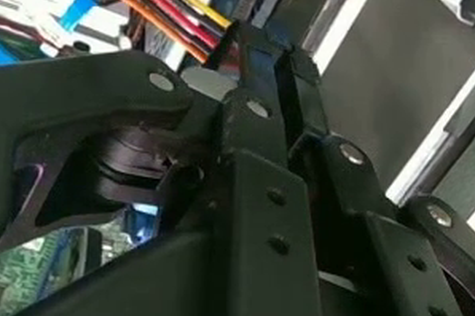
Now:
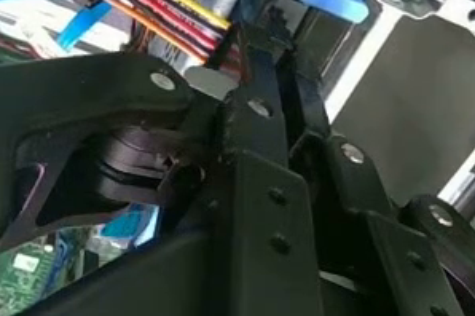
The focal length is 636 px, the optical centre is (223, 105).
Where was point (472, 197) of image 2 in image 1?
[446, 154]
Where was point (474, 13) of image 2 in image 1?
out of view
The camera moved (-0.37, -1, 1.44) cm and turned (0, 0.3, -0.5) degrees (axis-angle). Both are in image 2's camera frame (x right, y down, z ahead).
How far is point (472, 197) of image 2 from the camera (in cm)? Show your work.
Match in image 1: (446, 154)
Lens distortion: small
With the camera's turn undone = (446, 154) rotated by (0, -0.3, 0.5) degrees = (442, 156)
Shift in y = 156 - 197 = -41 px
Pixels from centre = 156 - 105 = 51 px
Depth = (focal length × move down - pixels from centre × move ahead) / shift = (636 × (-1) - 51 × 1.44) / (-41) = (-636 - 73.44) / (-41) = -709.44 / (-41) = 17.3 cm
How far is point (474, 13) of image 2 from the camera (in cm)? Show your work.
Match in image 1: out of view, so can't triangulate
Depth ≈ 15.9 cm
